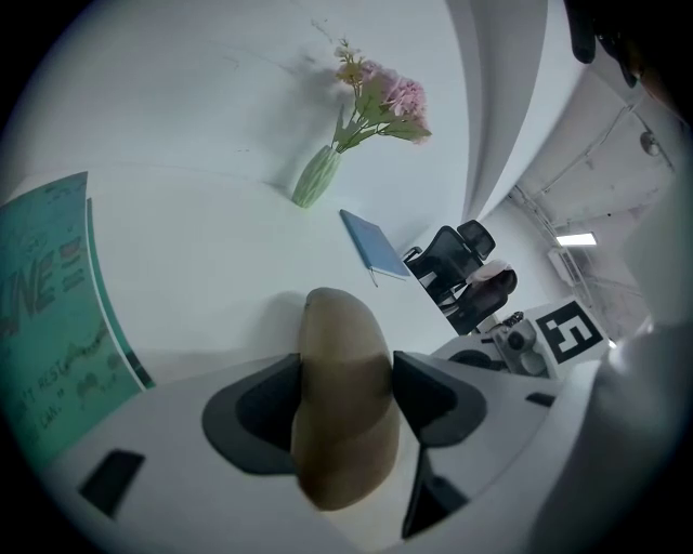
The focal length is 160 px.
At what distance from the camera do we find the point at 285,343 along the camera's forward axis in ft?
0.44

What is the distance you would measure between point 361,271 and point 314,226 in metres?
0.12

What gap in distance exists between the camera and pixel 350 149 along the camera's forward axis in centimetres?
32.1

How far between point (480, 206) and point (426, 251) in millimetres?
1043

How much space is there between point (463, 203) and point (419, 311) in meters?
1.81

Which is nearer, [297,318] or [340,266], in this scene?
[297,318]

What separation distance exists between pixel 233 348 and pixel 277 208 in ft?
0.78

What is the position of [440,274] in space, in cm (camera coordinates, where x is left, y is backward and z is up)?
(-83.7, -135.8, 3.0)

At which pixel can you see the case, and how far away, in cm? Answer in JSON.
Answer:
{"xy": [338, 335], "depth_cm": 9.4}

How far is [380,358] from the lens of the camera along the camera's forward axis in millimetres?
91

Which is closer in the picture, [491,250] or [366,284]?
[366,284]

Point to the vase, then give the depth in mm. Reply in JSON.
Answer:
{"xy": [316, 179], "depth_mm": 270}

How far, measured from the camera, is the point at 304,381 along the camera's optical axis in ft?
0.27

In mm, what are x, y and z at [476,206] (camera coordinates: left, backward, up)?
(-1613, -1623, 894)

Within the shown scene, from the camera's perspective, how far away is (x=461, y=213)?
1820mm

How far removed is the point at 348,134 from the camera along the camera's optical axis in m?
0.22

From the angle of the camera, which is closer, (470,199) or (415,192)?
(415,192)

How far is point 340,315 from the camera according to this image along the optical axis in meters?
0.10

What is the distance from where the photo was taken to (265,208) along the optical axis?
23.8cm
